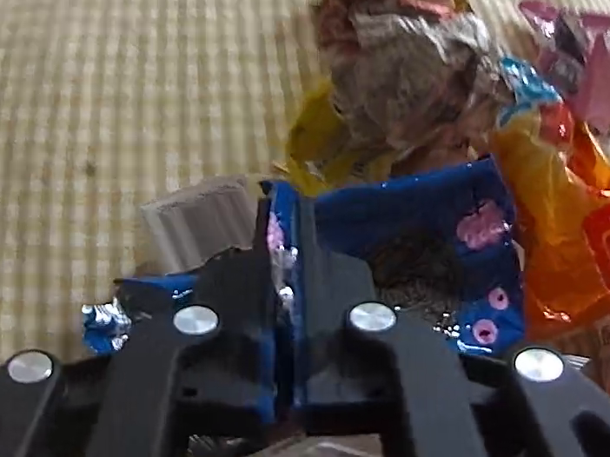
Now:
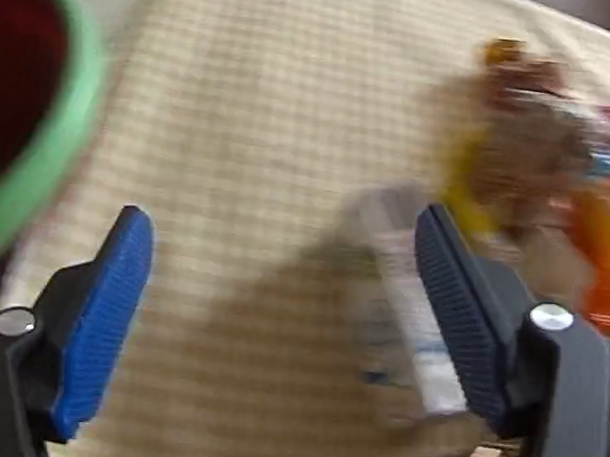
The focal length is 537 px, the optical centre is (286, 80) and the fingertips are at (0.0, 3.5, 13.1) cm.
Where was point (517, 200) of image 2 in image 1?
[408, 161]
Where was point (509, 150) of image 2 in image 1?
[368, 105]
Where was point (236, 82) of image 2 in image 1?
[34, 74]
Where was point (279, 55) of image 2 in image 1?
[86, 25]
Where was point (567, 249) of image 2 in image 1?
[492, 217]
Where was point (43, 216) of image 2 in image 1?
out of view
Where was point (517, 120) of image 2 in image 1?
[368, 63]
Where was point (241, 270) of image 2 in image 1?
[41, 319]
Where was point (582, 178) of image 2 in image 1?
[492, 120]
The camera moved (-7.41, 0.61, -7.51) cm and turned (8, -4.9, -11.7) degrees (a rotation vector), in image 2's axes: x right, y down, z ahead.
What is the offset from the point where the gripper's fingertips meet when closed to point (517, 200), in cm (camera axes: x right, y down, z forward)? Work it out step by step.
Same point in image 1: (408, 161)
Lens distortion: too large to triangulate
Depth ~ 27.3 cm
Right of the camera ~ 12.8 cm
Down from the camera ~ 6.6 cm
Offset = (right, down, depth) - fingertips = (12.8, 6.6, 27.3) - (0.0, 3.5, 13.1) = (12.8, 3.1, 14.2) cm
If I closed now, would that point be between the fingertips? no
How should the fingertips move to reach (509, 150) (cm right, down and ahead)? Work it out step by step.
Same point in image 1: (368, 105)
Lens distortion: too large to triangulate
Depth ~ 24.9 cm
Right of the camera ~ 11.1 cm
Down from the camera ~ 3.5 cm
Offset = (right, down, depth) - fingertips = (11.1, 3.5, 24.9) - (0.0, 3.5, 13.1) = (11.1, 0.0, 11.8) cm
If I closed now, would that point be between the fingertips? no
